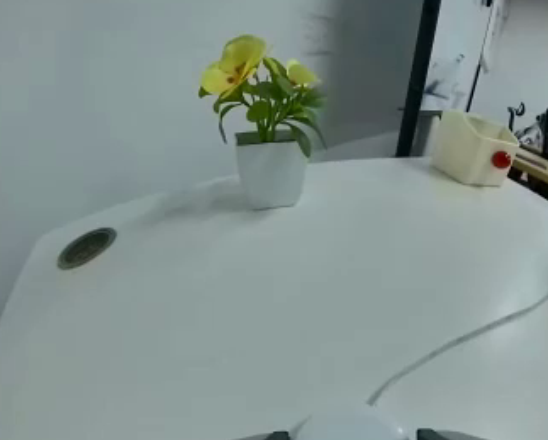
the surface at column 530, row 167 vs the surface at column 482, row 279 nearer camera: the surface at column 482, row 279
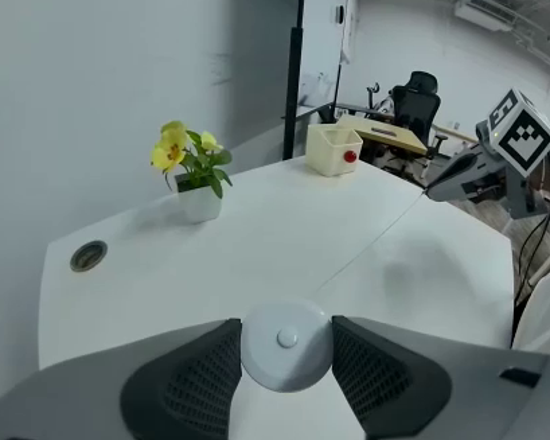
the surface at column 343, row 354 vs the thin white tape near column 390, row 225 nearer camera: the surface at column 343, row 354
